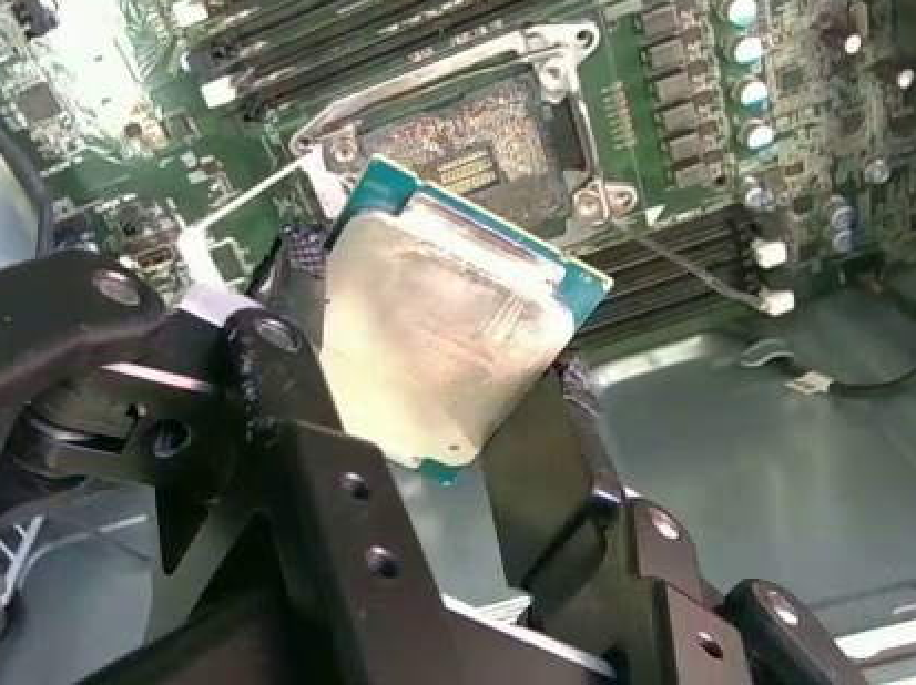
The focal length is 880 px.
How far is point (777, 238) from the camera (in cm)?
28.8
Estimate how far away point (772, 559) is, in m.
0.243
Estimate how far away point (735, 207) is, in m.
0.299
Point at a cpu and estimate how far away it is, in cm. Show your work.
Pixel: (446, 344)
Opposite edges: (325, 271), (533, 385)
Size in pixels = sqrt((533 - 325)**2 + (385 - 271)**2) = 237 px
Physical size ~ 4.1 cm
Depth = focal length * physical size / size in pixels = 880 * 4.1 / 237 = 15.2 cm
